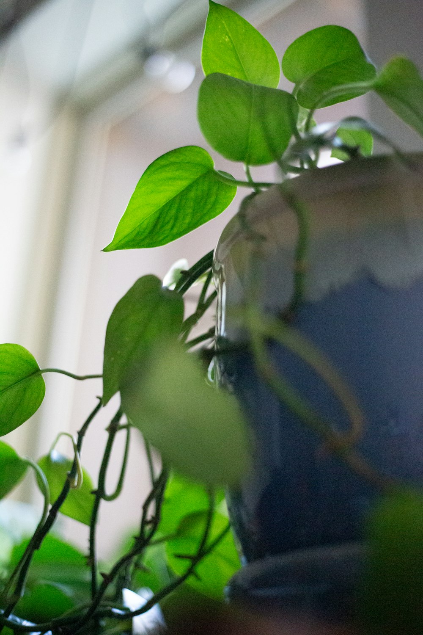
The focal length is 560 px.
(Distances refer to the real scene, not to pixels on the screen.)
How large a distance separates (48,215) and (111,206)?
0.19 m

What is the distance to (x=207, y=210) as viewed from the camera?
0.33 meters

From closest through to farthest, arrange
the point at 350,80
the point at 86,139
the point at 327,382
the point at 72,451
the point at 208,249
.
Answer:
the point at 327,382 < the point at 350,80 < the point at 208,249 < the point at 72,451 < the point at 86,139

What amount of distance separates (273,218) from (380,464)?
109 millimetres

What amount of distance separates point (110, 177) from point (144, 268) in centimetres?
39

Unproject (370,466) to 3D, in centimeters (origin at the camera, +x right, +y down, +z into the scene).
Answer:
(6, 5, 20)

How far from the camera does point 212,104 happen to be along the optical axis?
26 cm

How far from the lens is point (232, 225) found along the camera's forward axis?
0.26 metres

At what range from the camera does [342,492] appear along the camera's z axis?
0.21 meters

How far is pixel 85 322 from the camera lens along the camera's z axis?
1.54m

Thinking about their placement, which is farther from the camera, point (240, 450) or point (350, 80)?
point (350, 80)

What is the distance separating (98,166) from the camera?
5.46 ft

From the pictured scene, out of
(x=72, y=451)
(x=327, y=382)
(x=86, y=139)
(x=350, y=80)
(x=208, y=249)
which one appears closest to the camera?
(x=327, y=382)

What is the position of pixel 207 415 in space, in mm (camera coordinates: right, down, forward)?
(-2, 38, 219)

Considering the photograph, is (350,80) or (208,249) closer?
(350,80)

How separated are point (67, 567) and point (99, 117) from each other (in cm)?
148

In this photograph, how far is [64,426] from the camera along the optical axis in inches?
57.3

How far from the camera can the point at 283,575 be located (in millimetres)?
206

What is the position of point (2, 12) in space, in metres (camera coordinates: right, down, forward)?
(-0.57, -0.83, 1.52)

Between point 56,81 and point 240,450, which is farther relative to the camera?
point 56,81

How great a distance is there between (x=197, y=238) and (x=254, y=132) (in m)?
0.97

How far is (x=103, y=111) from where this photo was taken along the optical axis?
170cm

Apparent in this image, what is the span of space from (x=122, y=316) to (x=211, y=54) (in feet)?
0.52
